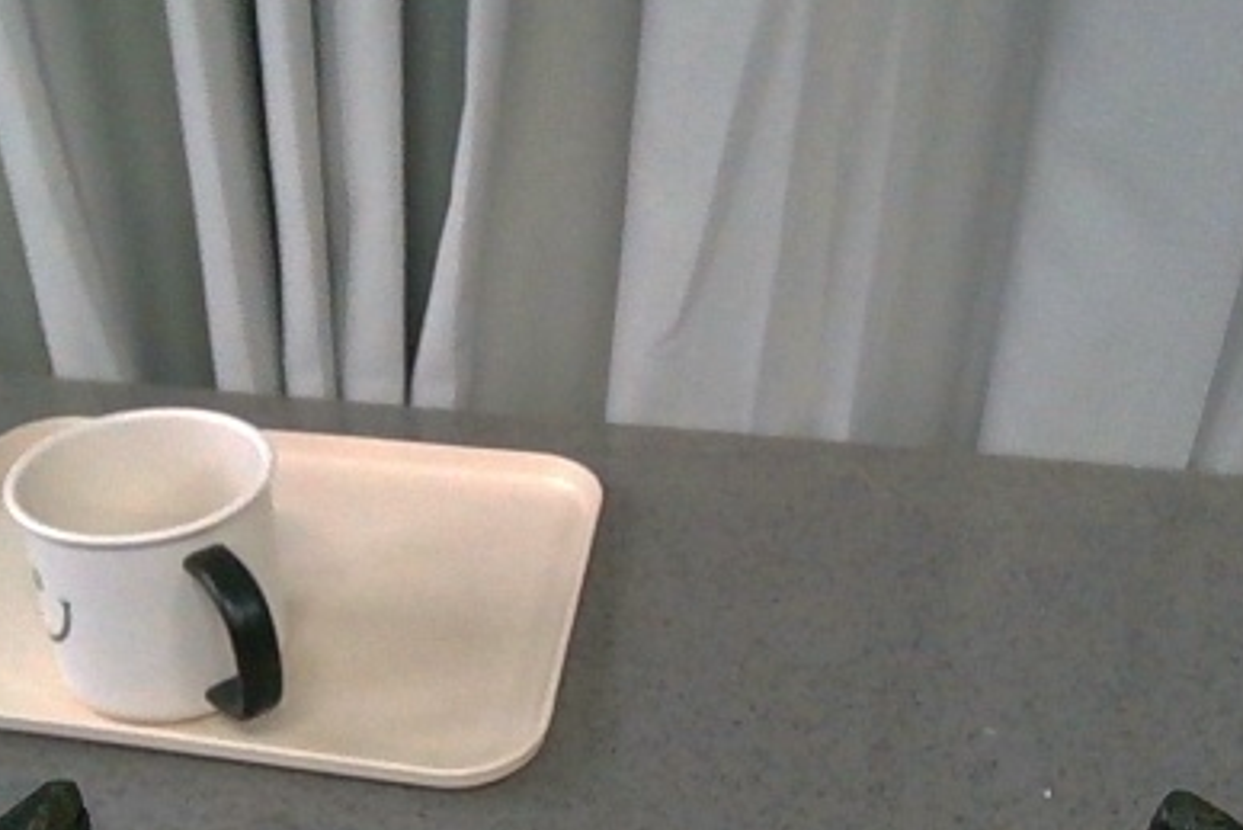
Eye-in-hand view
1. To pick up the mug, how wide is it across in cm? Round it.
8 centimetres.
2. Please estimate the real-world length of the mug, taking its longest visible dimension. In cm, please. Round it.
12 centimetres.
